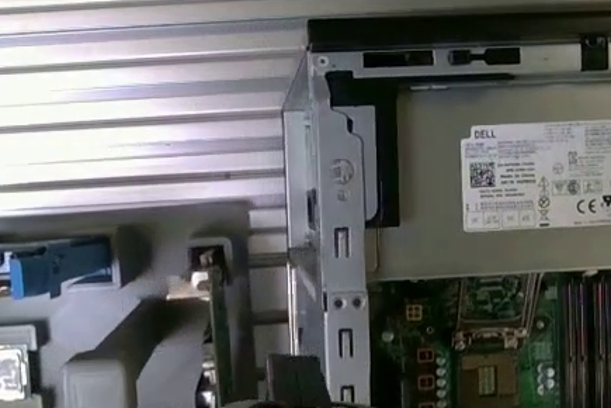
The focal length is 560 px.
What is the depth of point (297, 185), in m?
0.368
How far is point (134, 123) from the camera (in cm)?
37.4
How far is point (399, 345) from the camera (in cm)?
37.0
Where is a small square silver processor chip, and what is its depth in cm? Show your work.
Location: (2, 366)
Edge pixels: (2, 346), (2, 401)
Size in pixels = 401 − 346 = 55 px
Real size ≈ 3.6 cm
Depth = focal length × real size ÷ size in pixels = 560 × 3.6 ÷ 55 = 36.7 cm
